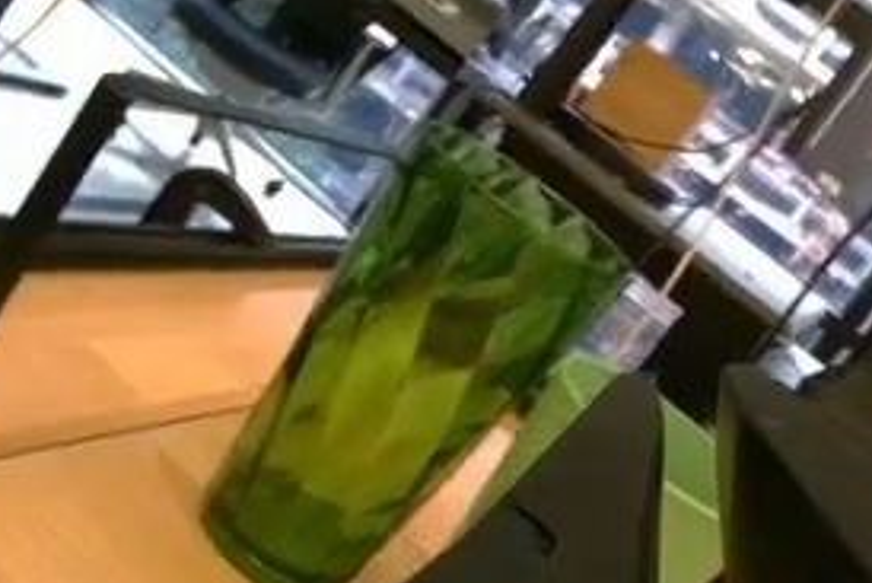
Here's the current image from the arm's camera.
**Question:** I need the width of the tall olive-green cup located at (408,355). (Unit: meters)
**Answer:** 0.073 m, roughly.

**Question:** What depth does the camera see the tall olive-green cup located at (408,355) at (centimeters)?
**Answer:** 34.0 cm.

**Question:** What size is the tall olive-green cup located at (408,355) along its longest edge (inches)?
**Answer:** Around 6.9 in, longest side.

